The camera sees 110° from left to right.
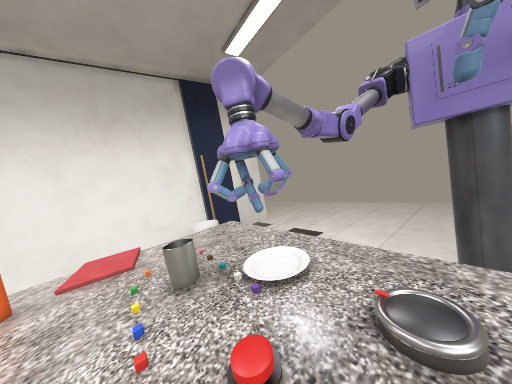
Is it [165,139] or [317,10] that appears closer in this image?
[317,10]

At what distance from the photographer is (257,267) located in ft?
1.635

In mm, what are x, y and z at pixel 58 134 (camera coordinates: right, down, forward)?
(-2553, -743, 2331)

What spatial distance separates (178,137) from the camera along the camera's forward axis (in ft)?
10.487

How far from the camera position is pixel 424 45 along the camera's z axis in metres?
0.626

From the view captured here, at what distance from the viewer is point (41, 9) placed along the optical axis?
173.2 centimetres

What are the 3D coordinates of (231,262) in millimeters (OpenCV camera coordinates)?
(-77, 223, 570)

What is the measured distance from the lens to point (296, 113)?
18.44 inches

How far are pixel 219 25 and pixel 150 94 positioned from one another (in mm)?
1534

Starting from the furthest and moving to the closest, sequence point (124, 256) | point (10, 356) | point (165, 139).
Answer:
point (165, 139)
point (124, 256)
point (10, 356)

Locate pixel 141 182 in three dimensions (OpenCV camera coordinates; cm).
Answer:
(-180.5, -15.0, 284.3)

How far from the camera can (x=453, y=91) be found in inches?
23.78

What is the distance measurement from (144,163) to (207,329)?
3.144 m

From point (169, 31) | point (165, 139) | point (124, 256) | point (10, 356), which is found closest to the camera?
point (10, 356)

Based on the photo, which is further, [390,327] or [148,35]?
[148,35]

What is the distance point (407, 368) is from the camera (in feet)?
0.691

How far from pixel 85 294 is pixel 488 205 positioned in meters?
1.340

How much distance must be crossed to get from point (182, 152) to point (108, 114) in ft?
3.651

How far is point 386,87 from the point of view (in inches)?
28.65

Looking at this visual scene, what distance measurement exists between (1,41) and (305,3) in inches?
135.55

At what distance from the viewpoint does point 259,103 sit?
1.328ft

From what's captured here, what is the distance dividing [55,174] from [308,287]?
3.315 m

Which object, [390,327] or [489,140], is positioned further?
[489,140]
